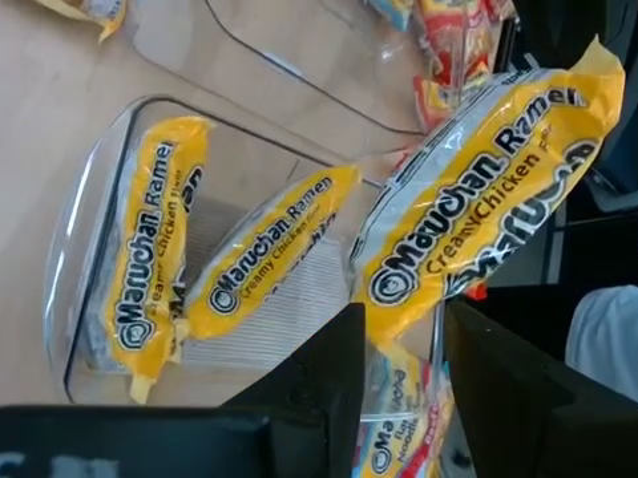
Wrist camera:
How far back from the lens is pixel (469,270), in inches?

Estimated at 4.4 in.

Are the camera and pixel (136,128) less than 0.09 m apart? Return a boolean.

False

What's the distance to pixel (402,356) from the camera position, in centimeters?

About 38.6 cm from the camera.

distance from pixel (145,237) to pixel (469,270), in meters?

My estimate is 0.150 m.

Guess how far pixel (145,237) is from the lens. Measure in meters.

It's roughly 0.204 m from the lens.

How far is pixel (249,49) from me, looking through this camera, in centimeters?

Approximately 37.1 cm.

